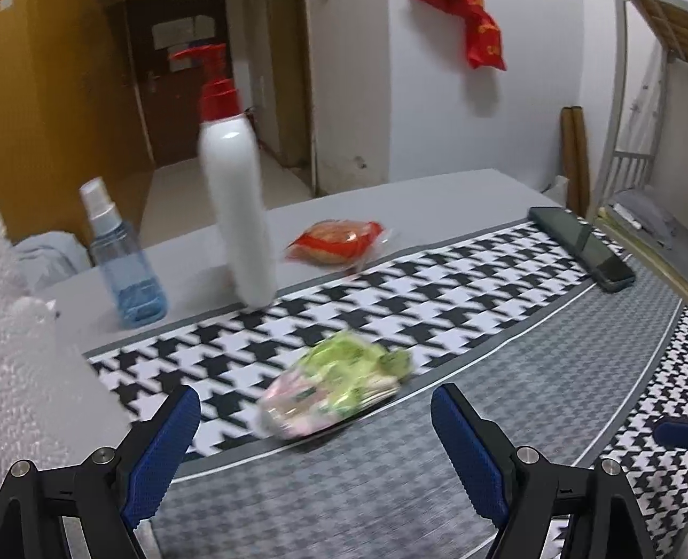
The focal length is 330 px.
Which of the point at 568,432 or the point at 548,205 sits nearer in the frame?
the point at 568,432

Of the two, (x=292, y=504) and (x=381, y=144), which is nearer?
(x=292, y=504)

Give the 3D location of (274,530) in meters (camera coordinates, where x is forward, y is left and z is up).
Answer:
(0.128, 0.032, -0.128)

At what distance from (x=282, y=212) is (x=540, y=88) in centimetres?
186.5

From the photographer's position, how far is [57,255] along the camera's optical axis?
2.693ft

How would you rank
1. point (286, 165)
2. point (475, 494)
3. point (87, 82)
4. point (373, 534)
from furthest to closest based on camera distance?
point (286, 165), point (87, 82), point (373, 534), point (475, 494)

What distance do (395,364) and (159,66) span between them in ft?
12.345

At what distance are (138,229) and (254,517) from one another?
228.6 centimetres

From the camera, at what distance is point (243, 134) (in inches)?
7.48

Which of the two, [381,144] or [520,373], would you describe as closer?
[520,373]

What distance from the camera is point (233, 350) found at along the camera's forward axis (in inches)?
8.85

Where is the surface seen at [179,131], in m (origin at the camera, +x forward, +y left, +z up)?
(3.005, 1.756, 1.659)

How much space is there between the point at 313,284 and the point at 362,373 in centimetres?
11.8

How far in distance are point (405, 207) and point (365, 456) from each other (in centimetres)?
30.7

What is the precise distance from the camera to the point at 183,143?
3.112 meters

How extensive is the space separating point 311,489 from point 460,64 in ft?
5.067

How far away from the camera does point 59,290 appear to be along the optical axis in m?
0.280

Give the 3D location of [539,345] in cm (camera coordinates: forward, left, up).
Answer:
(22.3, -15.6, -4.9)

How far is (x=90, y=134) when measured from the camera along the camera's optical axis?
45.57 inches

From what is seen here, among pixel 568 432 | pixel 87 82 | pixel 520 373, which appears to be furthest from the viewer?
pixel 87 82

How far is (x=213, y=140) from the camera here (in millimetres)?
182

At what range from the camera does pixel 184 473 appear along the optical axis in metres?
0.149

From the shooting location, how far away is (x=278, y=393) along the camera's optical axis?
0.167 metres
